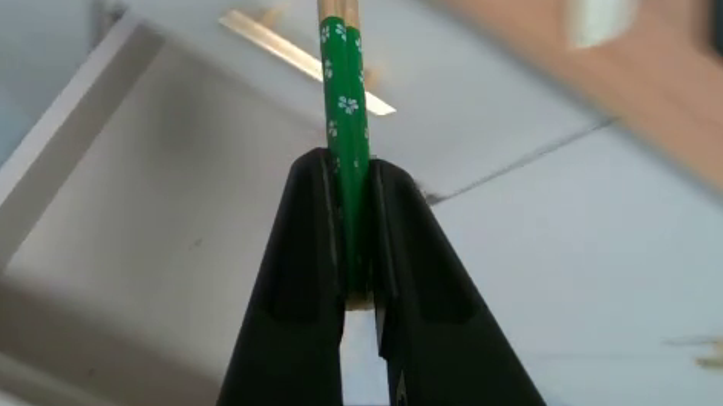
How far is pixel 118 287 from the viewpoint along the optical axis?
19.13 inches

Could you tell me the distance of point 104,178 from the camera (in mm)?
509

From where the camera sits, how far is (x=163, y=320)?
0.496m

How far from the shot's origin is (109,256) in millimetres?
490

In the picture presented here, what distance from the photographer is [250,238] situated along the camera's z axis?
1.831 feet

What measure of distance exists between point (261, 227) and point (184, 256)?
9.1cm

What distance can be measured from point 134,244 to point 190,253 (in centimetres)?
5.9

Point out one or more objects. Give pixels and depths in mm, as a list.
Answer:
- open drawer (86,248): 483 mm

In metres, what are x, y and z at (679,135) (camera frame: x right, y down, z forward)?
(0.215, -0.047, 0.360)

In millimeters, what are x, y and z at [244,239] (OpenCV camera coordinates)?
(-133, 41, 556)

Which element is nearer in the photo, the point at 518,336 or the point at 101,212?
the point at 101,212

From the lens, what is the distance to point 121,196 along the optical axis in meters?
0.511

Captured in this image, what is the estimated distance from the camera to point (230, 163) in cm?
57.2

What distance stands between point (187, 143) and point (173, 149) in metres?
0.018

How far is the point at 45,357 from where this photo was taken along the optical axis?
0.448 m

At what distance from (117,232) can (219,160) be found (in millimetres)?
138
